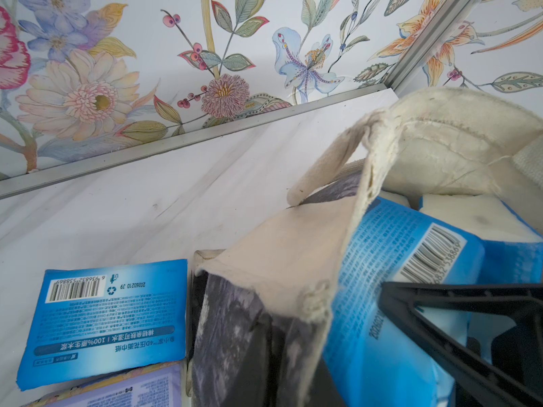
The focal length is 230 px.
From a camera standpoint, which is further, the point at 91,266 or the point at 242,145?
the point at 242,145

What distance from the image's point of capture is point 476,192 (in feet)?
0.588

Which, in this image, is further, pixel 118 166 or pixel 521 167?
pixel 118 166

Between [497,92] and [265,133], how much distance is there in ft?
1.557

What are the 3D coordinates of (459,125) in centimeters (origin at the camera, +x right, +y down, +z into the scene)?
(13.2, -5.1, 15.2)

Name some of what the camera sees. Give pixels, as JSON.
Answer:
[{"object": "cloth", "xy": [278, 246]}]

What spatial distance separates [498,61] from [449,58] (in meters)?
0.091

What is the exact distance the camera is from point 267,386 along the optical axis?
70 millimetres

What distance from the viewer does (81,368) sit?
216mm

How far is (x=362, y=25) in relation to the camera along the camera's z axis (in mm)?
410

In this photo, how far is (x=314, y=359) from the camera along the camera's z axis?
6.8cm

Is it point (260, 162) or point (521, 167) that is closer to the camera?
point (521, 167)

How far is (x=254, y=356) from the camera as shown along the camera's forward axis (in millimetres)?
72

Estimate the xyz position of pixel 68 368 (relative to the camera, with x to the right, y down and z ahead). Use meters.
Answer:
(-0.178, 0.136, 0.214)

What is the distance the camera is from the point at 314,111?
48.0 centimetres

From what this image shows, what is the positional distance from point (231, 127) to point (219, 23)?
161 millimetres

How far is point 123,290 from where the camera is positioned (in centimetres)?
24.1

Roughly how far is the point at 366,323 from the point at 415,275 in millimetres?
40
